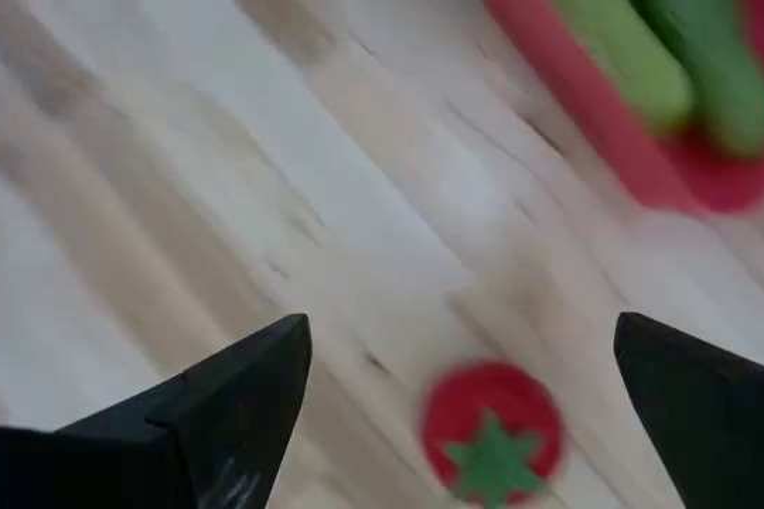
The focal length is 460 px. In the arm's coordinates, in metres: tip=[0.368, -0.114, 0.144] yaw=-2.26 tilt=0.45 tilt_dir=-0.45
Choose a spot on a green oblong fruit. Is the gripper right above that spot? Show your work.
Green oblong fruit: pixel (616, 36)
Spot straight below the gripper: (472, 312)
Error right in the picture ≈ 0.066 m
Error up in the picture ≈ 0.126 m
Picture right, in the arm's axes = (cos(yaw), sin(yaw)) = (cos(-2.26), sin(-2.26)) = (-0.636, -0.772)
Picture up, in the arm's axes = (-sin(yaw), cos(yaw)) = (0.772, -0.636)
Move = error right × picture right + error up × picture up = 0.066 × (-0.636, -0.772) + 0.126 × (0.772, -0.636) = (0.055, -0.131) m
Goal = tip + move = (0.368, -0.114) + (0.055, -0.131) = (0.423, -0.245) m
Distance to move = √(0.055² + (-0.131)²) = 0.142 m
Lined up (within 0.02 m)? 0.142 ≥ 0.02, so no
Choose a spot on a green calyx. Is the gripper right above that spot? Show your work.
Green calyx: pixel (493, 458)
Spot straight below the gripper: (472, 312)
Error right in the picture ≈ 0.009 m
Error up in the picture ≈ -0.058 m
Picture right, in the arm's axes = (cos(yaw), sin(yaw)) = (cos(-2.26), sin(-2.26)) = (-0.636, -0.772)
Picture up, in the arm's axes = (-sin(yaw), cos(yaw)) = (0.772, -0.636)
Move = error right × picture right + error up × picture up = 0.009 × (-0.636, -0.772) + (-0.058) × (0.772, -0.636) = (-0.051, 0.030) m
Goal = tip + move = (0.368, -0.114) + (-0.051, 0.030) = (0.317, -0.084) m
Distance to move = √((-0.051)² + 0.030²) = 0.059 m
Lined up (within 0.02 m)? 0.059 ≥ 0.02, so no
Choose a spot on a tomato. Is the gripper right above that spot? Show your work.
Tomato: pixel (487, 395)
Spot straight below the gripper: (472, 312)
Error right in the picture ≈ 0.007 m
Error up in the picture ≈ -0.034 m
Picture right, in the arm's axes = (cos(yaw), sin(yaw)) = (cos(-2.26), sin(-2.26)) = (-0.636, -0.772)
Picture up, in the arm's axes = (-sin(yaw), cos(yaw)) = (0.772, -0.636)
Move = error right × picture right + error up × picture up = 0.007 × (-0.636, -0.772) + (-0.034) × (0.772, -0.636) = (-0.031, 0.016) m
Goal = tip + move = (0.368, -0.114) + (-0.031, 0.016) = (0.337, -0.098) m
Distance to move = √((-0.031)² + 0.016²) = 0.035 m
Lined up (within 0.02 m)? 0.035 ≥ 0.02, so no
